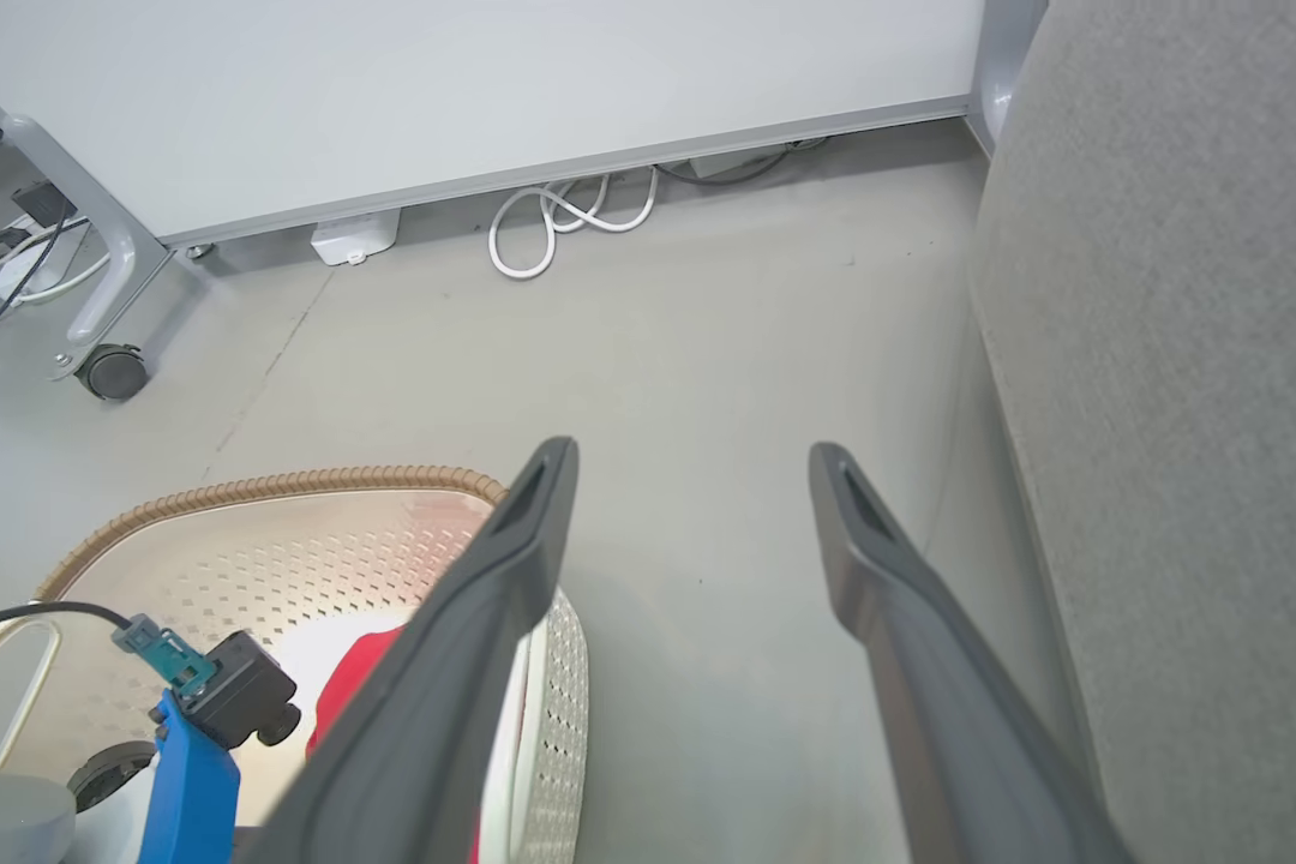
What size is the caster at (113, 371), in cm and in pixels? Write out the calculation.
Real size ≈ 6.5 cm
Edges: (93, 394), (136, 348)
Size in the image = √((136 − 93)² + (394 − 348)²) = 63 px
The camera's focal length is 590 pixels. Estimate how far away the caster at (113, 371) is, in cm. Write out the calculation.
Depth = focal length × real size / size in the image = 590 × 6.5 / 63 = 60.9 cm
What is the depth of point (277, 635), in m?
0.400
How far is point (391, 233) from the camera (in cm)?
71.0
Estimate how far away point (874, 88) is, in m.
0.539
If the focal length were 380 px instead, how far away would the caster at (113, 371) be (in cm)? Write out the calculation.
Depth = focal length × real size / size in the image = 380 × 6.5 / 63 = 39.2 cm
